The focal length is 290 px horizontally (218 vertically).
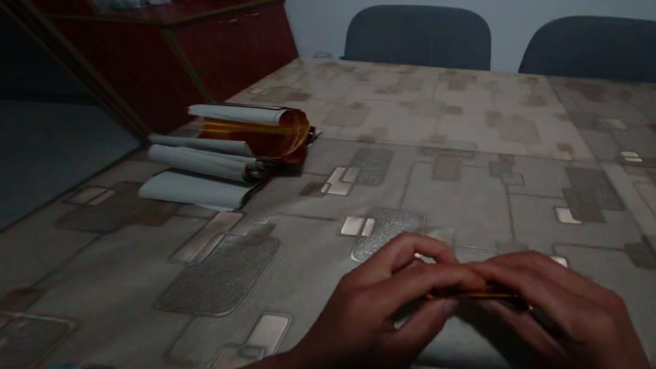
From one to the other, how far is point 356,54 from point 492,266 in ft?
2.438

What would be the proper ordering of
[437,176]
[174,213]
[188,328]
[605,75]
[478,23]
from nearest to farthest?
[188,328]
[437,176]
[174,213]
[605,75]
[478,23]

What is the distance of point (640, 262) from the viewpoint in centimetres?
23.9

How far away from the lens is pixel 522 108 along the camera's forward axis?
0.448 m

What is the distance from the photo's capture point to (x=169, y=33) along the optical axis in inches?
45.62

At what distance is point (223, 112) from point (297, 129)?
0.090m

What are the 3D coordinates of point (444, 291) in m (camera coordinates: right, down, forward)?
(0.074, 0.090, 0.199)

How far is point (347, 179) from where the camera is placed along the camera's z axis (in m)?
0.396

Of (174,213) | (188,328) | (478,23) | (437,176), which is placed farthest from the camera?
(478,23)

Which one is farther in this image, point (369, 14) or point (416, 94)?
point (369, 14)

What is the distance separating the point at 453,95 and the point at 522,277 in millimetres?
480

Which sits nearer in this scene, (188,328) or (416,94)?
(188,328)

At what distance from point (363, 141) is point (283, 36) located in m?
1.447

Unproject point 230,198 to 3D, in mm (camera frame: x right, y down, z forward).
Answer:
(-103, 15, 401)

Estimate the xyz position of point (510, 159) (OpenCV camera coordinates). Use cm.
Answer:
(25.4, -3.9, 36.6)

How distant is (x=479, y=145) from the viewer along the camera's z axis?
1.303ft

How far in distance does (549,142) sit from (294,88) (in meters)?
0.516

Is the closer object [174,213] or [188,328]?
[188,328]

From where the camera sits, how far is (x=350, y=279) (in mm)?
214

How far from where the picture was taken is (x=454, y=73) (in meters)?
0.598

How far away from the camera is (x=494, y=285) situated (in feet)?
0.629

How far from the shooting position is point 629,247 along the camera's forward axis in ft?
0.824

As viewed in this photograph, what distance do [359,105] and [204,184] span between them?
287mm
